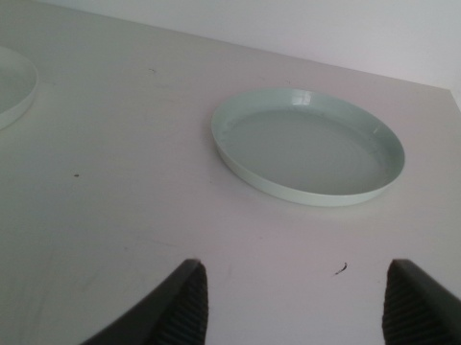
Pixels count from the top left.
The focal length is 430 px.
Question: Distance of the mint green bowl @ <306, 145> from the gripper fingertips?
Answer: 317 mm

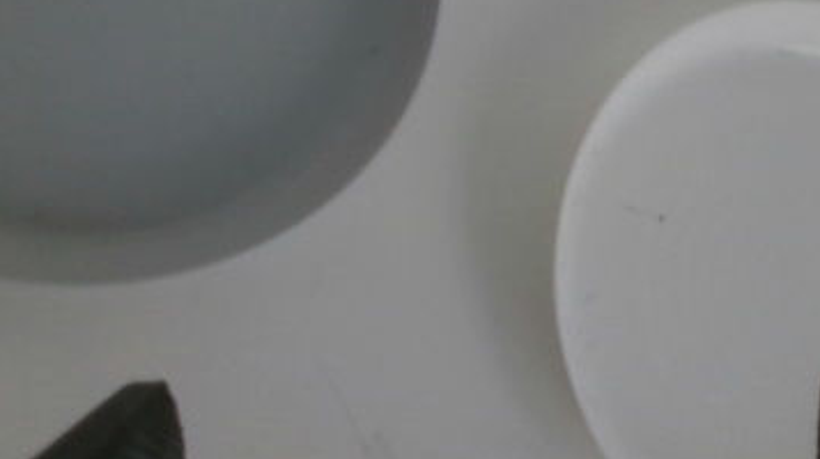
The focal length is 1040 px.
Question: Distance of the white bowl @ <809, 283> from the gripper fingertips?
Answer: 251 mm

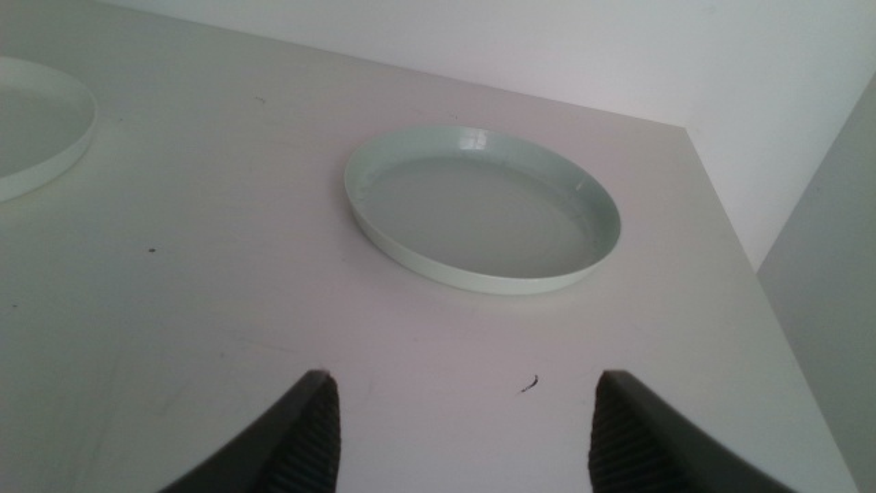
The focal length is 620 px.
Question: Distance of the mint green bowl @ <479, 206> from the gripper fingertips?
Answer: 318 mm

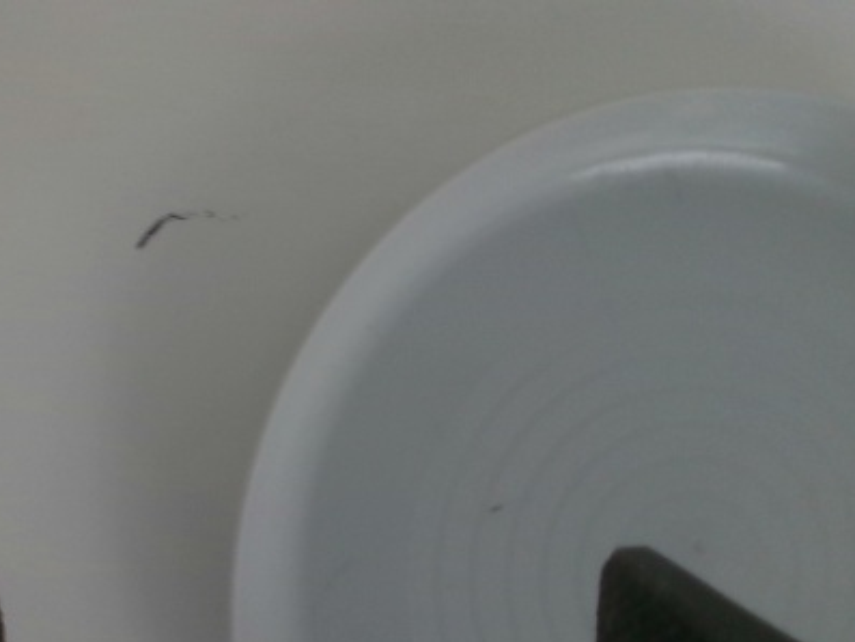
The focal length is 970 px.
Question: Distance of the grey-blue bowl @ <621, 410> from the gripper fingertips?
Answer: 105 mm

